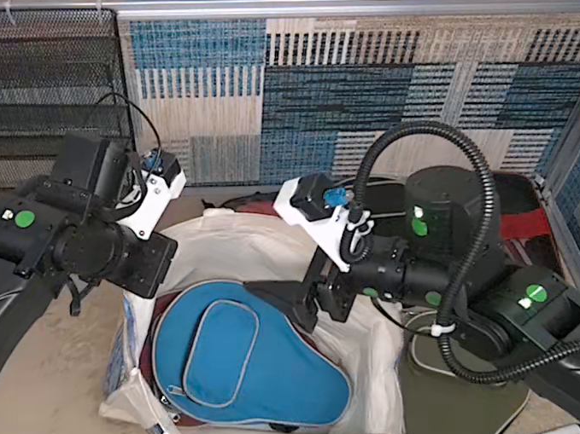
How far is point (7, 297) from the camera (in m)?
0.476
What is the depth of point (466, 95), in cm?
112.5
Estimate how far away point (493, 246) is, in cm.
51.6
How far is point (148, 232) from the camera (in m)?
0.659
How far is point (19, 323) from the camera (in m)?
0.482
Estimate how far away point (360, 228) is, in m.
0.558
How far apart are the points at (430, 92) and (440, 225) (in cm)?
69.2
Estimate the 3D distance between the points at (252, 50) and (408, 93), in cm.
28.9
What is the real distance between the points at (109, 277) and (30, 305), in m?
0.157
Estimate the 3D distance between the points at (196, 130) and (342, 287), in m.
0.641
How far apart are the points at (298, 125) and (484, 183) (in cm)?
72.6
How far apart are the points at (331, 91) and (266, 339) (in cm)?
47.3
